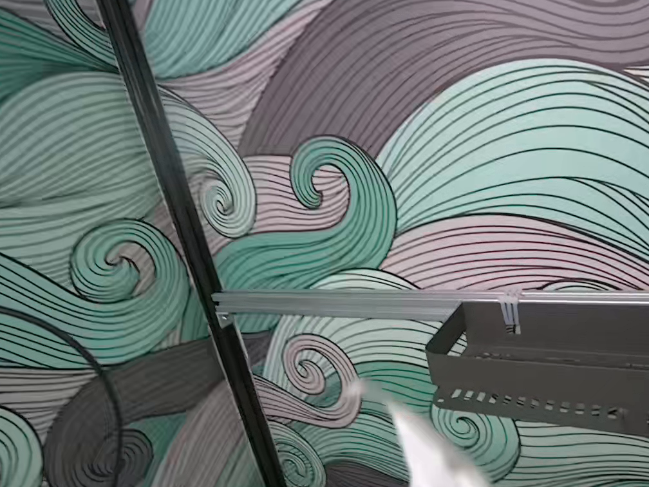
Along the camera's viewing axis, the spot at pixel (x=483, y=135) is 47.8 cm out.
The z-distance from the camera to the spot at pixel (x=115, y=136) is 75.8 cm.
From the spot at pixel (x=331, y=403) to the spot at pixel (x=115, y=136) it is 51.5 cm.
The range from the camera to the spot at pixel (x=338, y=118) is 59.3 cm.
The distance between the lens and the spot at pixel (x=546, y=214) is 45.3 cm.
